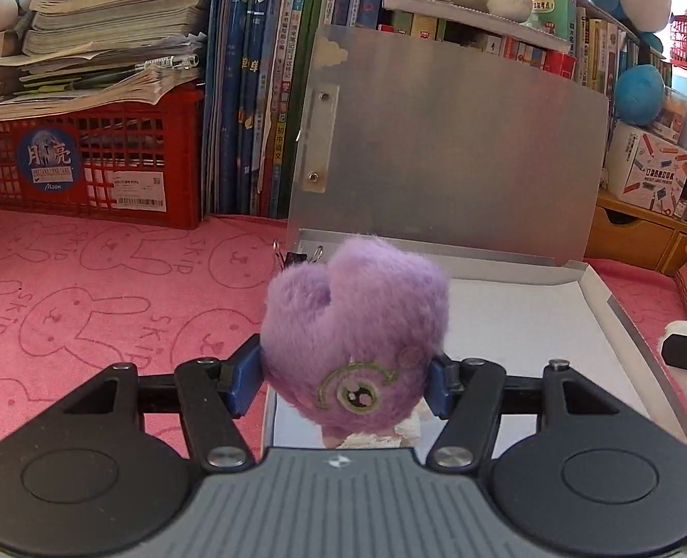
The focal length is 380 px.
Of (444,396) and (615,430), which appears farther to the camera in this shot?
(444,396)

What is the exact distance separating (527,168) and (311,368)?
32.7 centimetres

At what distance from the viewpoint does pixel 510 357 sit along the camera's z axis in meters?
0.271

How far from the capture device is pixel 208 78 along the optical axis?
0.290m

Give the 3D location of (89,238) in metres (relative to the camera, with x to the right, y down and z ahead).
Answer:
(-0.249, -0.036, 0.316)

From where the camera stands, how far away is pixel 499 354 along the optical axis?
273 mm

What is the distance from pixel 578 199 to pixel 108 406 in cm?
42.1

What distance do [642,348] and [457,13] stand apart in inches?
13.77

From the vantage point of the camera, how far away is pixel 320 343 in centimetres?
12.0

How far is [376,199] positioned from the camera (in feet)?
1.154

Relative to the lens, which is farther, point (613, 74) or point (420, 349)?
point (613, 74)

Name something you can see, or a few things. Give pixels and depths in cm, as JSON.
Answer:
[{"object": "box lid", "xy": [449, 147], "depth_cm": 34.0}, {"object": "open grey box", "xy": [649, 357], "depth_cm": 23.8}, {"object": "purple plush toy", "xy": [357, 336], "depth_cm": 11.7}, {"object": "red crate", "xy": [80, 157], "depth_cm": 31.2}]

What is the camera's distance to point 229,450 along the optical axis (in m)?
0.064

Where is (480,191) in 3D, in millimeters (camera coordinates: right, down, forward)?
(135, -84, 354)

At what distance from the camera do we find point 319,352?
4.74 inches

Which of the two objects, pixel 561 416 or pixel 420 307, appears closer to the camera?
pixel 561 416

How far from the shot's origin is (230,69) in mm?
294

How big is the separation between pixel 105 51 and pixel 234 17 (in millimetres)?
115
